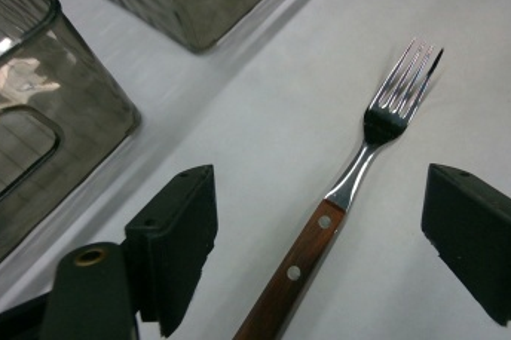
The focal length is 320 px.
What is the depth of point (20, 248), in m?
0.152
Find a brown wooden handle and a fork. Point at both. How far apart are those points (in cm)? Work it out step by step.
Brown wooden handle: at (262, 327), depth ~ 13.5 cm
Fork: at (391, 112), depth ~ 18.2 cm
Gap in the image plane ~ 11.9 cm
Depth gap = 18.2 - 13.5 = 4.7 cm
Distance = sqrt(gap in the image plane**2 + depth gap**2) = sqrt(11.9**2 + 4.7**2) = 12.8 cm
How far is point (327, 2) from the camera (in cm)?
21.5
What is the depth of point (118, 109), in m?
0.157
